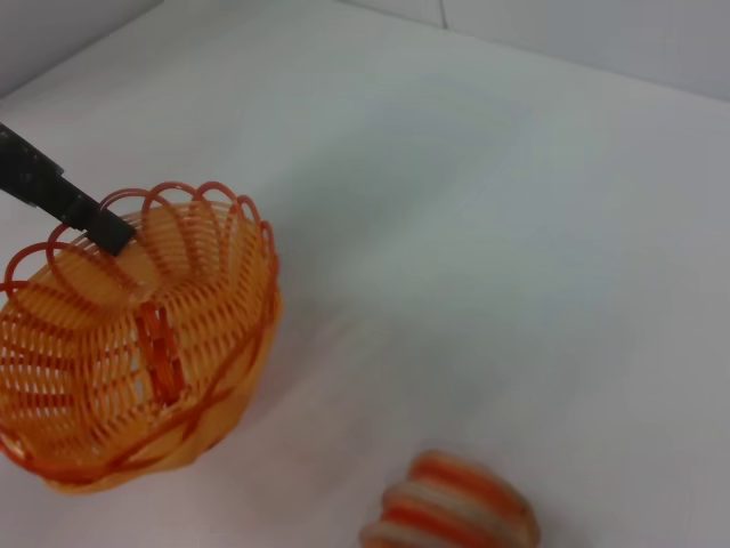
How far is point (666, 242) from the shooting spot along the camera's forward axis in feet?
1.042

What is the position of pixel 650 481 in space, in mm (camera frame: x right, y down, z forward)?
(98, 72, 245)

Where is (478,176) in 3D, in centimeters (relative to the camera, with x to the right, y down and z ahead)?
(6.0, -5.6, 38.9)

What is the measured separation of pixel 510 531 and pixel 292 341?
0.147 m

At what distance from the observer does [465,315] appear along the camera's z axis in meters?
0.321

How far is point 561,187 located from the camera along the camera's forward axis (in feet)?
1.191

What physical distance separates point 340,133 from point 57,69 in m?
0.387

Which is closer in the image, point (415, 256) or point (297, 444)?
point (297, 444)

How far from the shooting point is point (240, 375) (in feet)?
0.979

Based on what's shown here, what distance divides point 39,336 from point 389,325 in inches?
6.41

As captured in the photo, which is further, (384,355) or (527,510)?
(384,355)

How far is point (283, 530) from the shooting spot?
271 millimetres

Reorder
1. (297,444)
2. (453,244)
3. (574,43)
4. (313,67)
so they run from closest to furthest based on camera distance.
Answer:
(297,444) < (453,244) < (574,43) < (313,67)

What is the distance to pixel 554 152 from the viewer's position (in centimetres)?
38.5

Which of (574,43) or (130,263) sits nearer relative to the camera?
(130,263)

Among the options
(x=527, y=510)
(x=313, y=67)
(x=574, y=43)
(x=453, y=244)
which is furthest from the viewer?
(x=313, y=67)

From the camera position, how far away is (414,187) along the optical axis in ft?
1.306

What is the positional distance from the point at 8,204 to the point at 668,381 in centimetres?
47.3

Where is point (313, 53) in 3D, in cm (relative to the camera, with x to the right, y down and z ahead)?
(-4.8, -17.9, 55.9)

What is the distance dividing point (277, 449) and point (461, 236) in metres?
0.142

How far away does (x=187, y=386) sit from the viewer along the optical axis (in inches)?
12.28

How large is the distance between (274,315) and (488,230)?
12.0 cm

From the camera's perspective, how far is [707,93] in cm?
37.8
